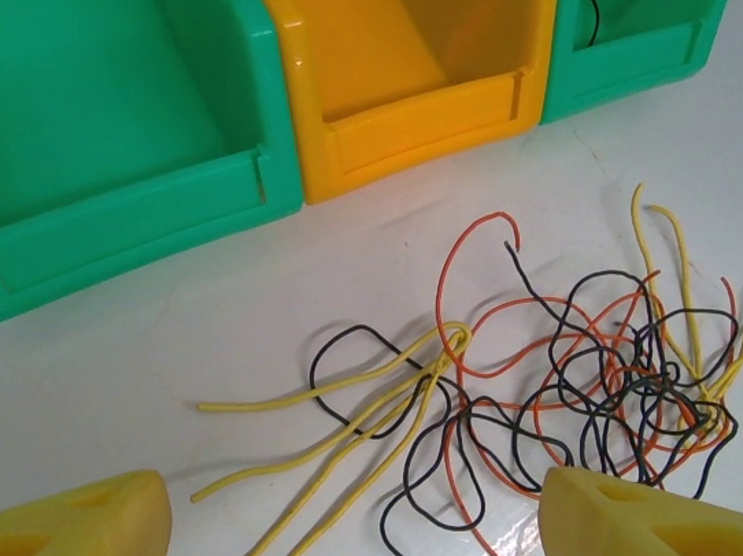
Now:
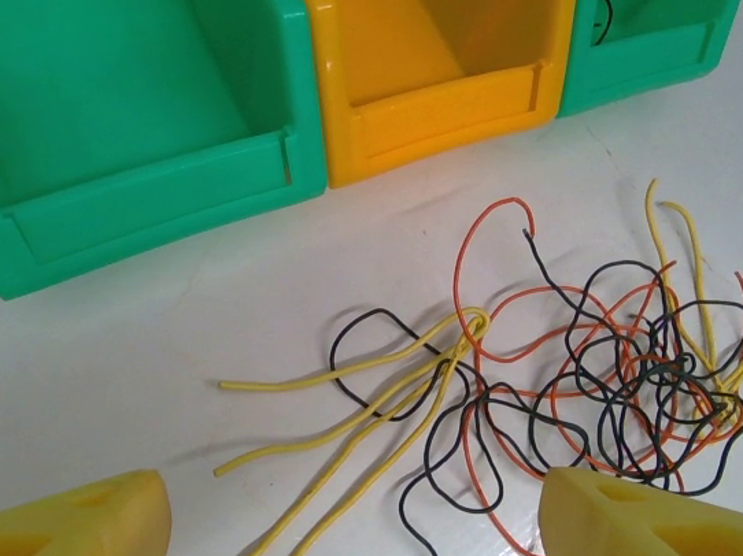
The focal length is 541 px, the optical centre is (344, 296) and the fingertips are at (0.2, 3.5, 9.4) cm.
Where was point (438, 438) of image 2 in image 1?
[419, 455]
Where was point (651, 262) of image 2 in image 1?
[636, 270]
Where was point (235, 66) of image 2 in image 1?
[209, 80]
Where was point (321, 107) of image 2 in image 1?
[294, 125]
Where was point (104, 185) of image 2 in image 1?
[72, 213]
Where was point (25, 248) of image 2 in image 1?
out of view
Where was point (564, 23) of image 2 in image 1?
[544, 29]
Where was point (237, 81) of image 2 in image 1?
[212, 95]
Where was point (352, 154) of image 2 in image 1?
[328, 170]
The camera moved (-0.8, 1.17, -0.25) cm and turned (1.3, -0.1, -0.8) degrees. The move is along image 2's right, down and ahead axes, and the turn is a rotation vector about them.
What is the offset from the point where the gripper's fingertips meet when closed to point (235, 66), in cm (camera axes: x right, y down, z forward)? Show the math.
In image 1: (209, 80)
Lens distortion: small
Corrected for the turn = (209, 80) rotated by (-1.3, 0.1, 0.8) degrees = (214, 92)
Shift in y = 92 - 66 = 26 px
Pixels from centre = 92 - 296 = -204 px
Depth = (focal length · move down - pixels from centre · move ahead) / shift = (541 · 1.17 - (-204) · (-0.25)) / 26 = (632.97 - 51) / 26 = 581.97 / 26 = 22.4 cm
Right of the camera = (x - centre x) · depth / focal length = (235 - 344) · 22.4 / 541 = -4.5 cm
Down from the camera = (y - centre y) · depth / focal length = (66 - 296) · 22.4 / 541 = -9.5 cm
Offset = (right, down, depth) - fingertips = (-4.5, -9.5, 22.4) - (0.2, 3.5, 9.4) = (-4.7, -13.0, 13.0) cm
Between the fingers? no
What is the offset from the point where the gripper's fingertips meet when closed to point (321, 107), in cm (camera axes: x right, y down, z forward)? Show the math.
In image 1: (294, 125)
Lens distortion: small
Corrected for the turn = (294, 125) rotated by (-1.3, 0.1, 0.8) degrees = (298, 138)
Shift in y = 138 - 107 = 31 px
Pixels from centre = 138 - 296 = -158 px
Depth = (focal length · move down - pixels from centre · move ahead) / shift = (541 · 1.17 - (-158) · (-0.25)) / 31 = (632.97 - 39.5) / 31 = 593.47 / 31 = 19.1 cm
Right of the camera = (x - centre x) · depth / focal length = (321 - 344) · 19.1 / 541 = -0.8 cm
Down from the camera = (y - centre y) · depth / focal length = (107 - 296) · 19.1 / 541 = -6.7 cm
Offset = (right, down, depth) - fingertips = (-0.8, -6.7, 19.1) - (0.2, 3.5, 9.4) = (-1.0, -10.2, 9.7) cm
Between the fingers? no
